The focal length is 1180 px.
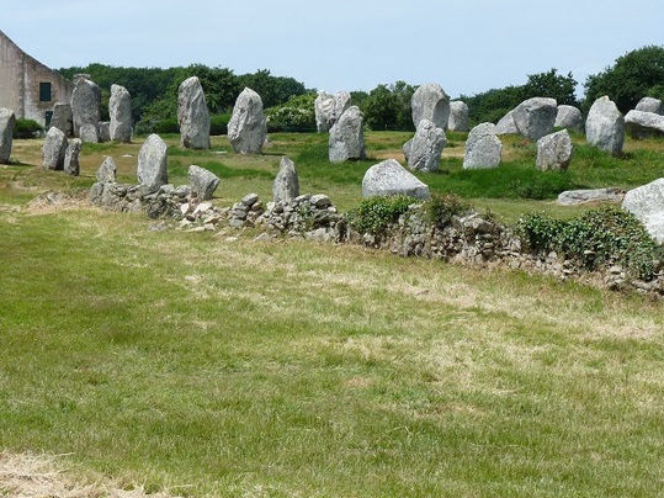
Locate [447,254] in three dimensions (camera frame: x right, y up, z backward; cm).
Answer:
(191, -9, -1947)

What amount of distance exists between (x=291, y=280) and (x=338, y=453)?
30.0ft

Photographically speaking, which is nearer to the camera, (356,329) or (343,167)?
(356,329)

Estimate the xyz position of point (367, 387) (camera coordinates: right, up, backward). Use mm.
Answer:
(354, -1375, -11737)

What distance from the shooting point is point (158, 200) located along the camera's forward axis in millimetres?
26005

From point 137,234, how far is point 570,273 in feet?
31.5

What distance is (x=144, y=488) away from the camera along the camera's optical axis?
297 inches

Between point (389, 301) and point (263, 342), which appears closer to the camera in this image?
point (263, 342)

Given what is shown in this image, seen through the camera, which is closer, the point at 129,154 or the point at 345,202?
the point at 345,202

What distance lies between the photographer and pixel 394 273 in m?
18.6

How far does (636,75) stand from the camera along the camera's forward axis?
238ft

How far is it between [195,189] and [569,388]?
17.1 meters

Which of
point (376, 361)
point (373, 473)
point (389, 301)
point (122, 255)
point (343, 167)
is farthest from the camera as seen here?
point (343, 167)

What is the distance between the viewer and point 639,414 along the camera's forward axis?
11.0m

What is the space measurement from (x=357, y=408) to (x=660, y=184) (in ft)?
32.6

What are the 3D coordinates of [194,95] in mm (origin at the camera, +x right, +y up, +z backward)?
(-5075, 5641, -43077)

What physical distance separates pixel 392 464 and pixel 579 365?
464 cm

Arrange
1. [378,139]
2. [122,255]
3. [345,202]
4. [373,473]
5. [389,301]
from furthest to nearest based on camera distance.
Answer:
[378,139], [345,202], [122,255], [389,301], [373,473]

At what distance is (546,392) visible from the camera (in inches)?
466

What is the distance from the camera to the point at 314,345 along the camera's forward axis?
13.7 m

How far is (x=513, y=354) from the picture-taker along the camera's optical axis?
13454mm

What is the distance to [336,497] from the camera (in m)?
7.72

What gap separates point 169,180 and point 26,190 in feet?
13.3
